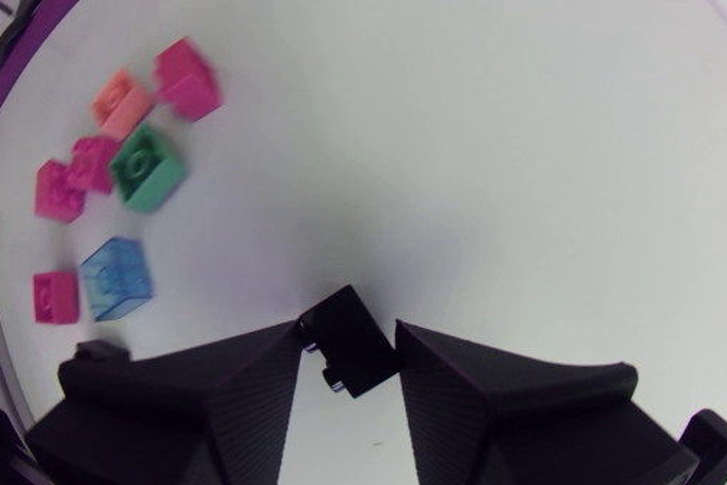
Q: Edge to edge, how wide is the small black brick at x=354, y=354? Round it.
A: It's about 2 cm across.
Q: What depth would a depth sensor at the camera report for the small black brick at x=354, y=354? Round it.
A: Estimated at 10 cm.
